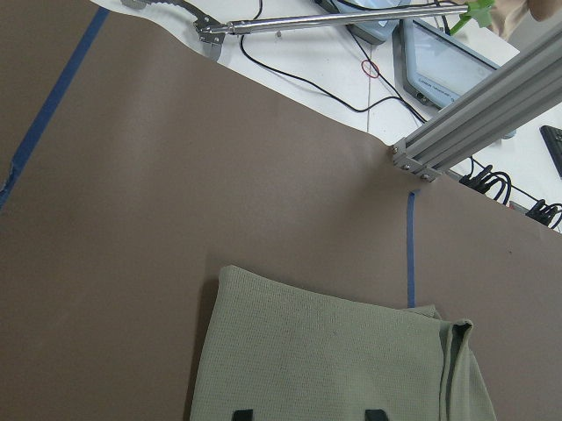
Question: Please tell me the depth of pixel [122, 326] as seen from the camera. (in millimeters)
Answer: approx. 304 millimeters

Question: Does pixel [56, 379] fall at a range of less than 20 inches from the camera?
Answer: yes

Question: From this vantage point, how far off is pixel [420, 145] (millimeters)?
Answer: approx. 485 millimeters

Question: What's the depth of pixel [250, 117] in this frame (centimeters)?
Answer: approx. 44.3 centimeters

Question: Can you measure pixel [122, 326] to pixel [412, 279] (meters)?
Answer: approx. 0.309 meters

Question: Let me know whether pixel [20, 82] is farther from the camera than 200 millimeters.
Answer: yes

